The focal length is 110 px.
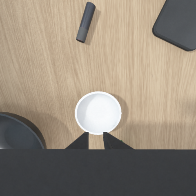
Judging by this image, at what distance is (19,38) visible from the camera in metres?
0.16

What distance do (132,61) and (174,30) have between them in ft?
0.23

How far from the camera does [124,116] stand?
8.18 inches

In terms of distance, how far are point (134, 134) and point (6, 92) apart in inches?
10.14

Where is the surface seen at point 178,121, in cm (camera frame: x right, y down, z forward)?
(15.3, 4.6, 21.6)

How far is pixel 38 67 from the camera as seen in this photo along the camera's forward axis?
0.578 ft

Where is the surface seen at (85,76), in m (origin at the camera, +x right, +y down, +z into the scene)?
(-0.022, -0.038, 0.185)

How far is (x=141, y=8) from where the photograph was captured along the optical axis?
165 millimetres

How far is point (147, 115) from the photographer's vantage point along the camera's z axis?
21.0cm

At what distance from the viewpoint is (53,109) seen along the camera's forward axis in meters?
0.20

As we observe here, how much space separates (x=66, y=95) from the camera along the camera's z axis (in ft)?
0.63

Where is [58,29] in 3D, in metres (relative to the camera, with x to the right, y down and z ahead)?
(-0.063, -0.109, 0.164)

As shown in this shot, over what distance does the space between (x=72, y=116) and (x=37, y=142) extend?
0.09 meters

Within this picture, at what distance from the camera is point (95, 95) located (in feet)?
0.59

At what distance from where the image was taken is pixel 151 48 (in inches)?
7.08
